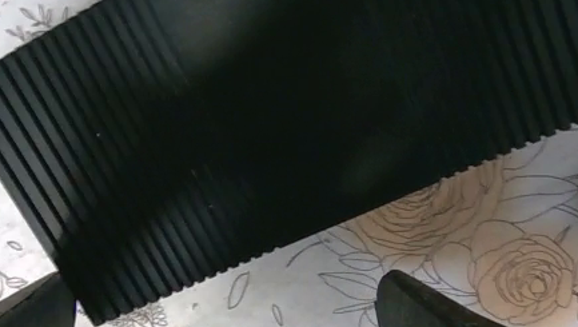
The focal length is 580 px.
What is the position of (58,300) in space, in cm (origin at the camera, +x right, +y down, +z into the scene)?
(-5.3, 3.2, 12.7)

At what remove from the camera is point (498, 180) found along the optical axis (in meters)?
0.154

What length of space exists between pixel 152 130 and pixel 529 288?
0.364 feet

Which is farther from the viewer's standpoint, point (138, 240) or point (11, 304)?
point (138, 240)

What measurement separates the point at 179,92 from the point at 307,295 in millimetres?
74

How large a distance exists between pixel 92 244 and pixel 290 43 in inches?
2.48

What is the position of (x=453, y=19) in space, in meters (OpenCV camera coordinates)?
(0.031, -0.028, 0.118)

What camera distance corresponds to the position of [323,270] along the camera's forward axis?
0.161 m

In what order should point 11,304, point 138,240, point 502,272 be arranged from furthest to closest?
1. point 502,272
2. point 138,240
3. point 11,304

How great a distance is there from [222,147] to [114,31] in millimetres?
32

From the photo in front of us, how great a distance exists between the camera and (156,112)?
12.1 centimetres

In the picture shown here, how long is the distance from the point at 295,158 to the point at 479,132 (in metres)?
0.038

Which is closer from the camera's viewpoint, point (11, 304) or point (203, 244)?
point (11, 304)

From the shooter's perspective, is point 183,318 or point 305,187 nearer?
point 305,187

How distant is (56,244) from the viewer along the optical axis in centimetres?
12.9

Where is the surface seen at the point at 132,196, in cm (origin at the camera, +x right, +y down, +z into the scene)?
(-3.5, 0.7, 12.6)

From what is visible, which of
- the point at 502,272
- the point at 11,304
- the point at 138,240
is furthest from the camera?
the point at 502,272

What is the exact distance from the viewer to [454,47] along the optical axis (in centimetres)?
11.9

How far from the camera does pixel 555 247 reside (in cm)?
15.9

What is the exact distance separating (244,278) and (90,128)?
65 mm

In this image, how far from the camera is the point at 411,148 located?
12.4 cm

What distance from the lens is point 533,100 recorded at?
12.2cm

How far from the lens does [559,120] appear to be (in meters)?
0.122
